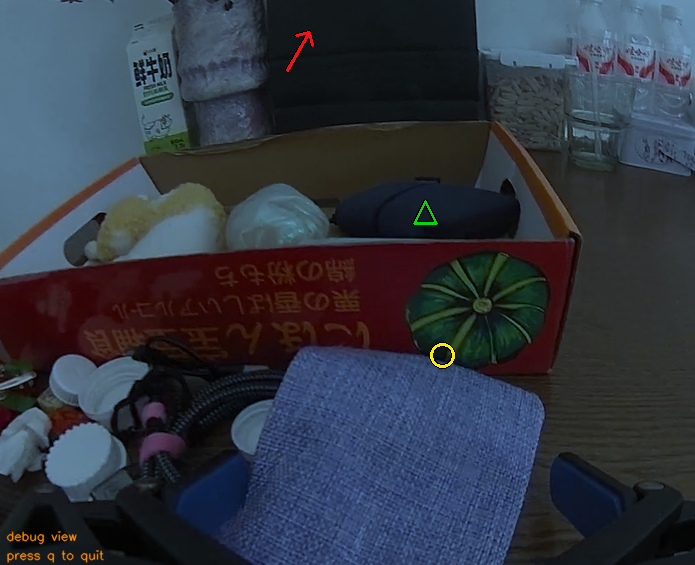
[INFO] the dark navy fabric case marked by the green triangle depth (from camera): 10.3 inches
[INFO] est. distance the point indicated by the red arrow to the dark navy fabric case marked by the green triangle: 15.0 inches
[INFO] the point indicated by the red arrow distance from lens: 20.3 inches
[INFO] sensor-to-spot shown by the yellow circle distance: 7.8 inches
